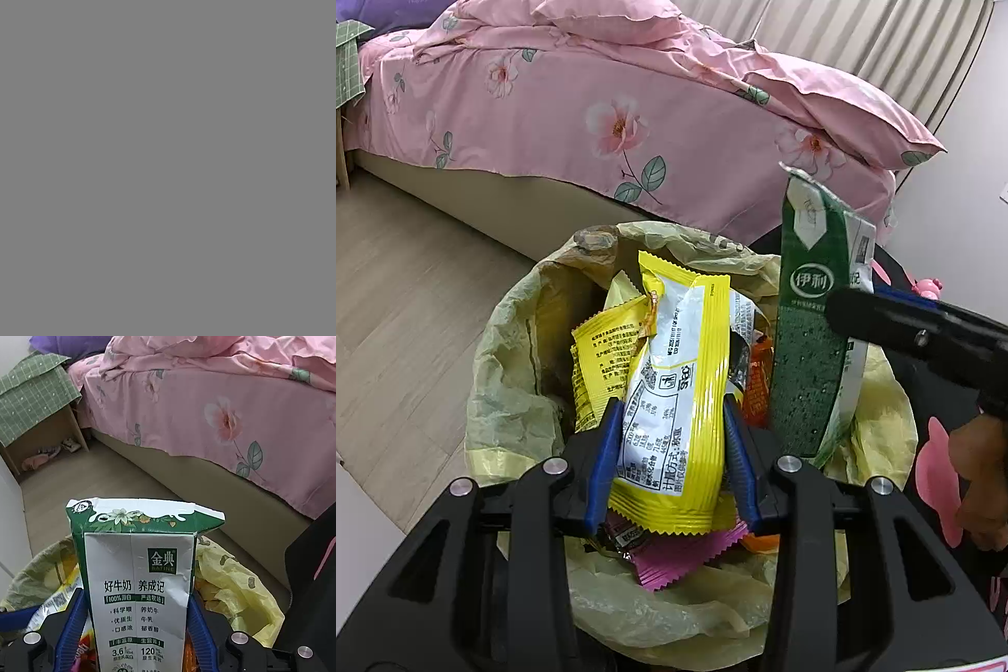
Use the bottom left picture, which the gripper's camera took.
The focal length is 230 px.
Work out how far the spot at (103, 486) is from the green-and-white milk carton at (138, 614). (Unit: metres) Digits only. 1.181
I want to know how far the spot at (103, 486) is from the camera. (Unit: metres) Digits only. 1.227
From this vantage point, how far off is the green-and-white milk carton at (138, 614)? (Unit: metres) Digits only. 0.104
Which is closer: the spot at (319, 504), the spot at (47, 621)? spot at (47, 621)
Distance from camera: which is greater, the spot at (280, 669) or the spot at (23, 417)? spot at (23, 417)
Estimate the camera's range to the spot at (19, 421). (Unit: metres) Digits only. 1.217
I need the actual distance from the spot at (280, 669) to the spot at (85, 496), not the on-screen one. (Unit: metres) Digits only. 1.241
